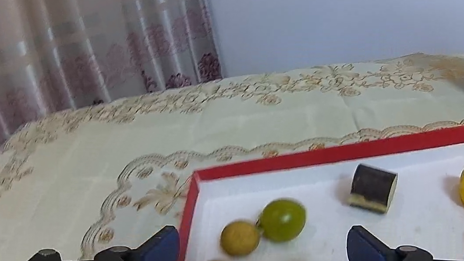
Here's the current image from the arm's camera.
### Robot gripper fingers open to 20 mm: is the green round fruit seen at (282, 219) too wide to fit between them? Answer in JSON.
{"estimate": true}

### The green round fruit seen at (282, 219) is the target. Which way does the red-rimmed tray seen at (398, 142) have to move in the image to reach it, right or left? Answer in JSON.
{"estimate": "left"}

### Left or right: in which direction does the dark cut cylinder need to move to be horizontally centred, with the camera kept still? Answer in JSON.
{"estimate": "left"}

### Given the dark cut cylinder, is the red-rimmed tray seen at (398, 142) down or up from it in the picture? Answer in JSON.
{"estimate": "up"}

